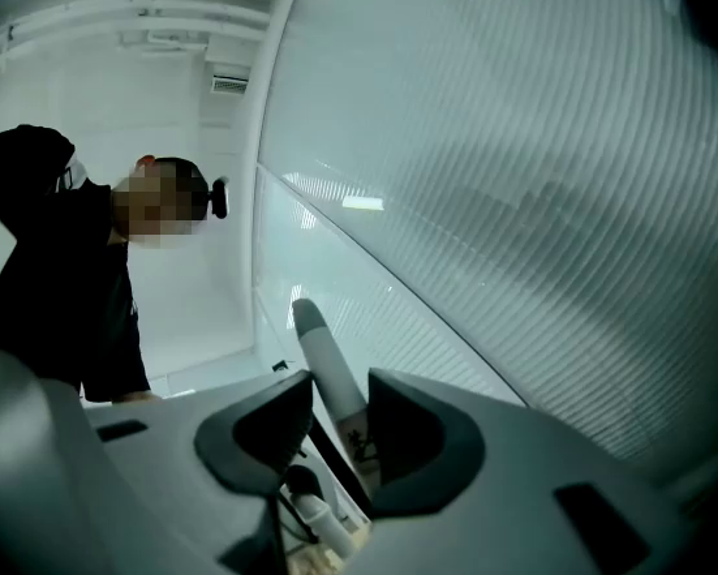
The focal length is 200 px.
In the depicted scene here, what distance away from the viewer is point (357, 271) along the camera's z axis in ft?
2.084

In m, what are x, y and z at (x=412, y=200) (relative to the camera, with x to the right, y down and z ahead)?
(0.130, -0.209, 0.443)

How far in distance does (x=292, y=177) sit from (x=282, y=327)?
1.000 m

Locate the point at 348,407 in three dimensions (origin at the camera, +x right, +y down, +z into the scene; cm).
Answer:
(-0.5, 6.4, 9.7)

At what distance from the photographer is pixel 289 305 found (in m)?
1.144

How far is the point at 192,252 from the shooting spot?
56.24 inches

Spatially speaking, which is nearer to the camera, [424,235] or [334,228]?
[424,235]

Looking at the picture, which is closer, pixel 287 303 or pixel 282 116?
pixel 282 116

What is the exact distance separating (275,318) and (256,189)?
38.38 inches

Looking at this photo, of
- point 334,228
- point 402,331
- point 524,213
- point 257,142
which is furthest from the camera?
point 257,142

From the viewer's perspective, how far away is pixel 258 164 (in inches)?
43.36

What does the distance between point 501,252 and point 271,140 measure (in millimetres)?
1238

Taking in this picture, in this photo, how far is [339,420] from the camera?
0.095 meters

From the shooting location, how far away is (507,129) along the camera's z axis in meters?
0.252

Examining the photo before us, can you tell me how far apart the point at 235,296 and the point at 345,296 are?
1.808m

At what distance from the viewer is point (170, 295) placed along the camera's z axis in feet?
4.775

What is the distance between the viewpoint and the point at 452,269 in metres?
0.416
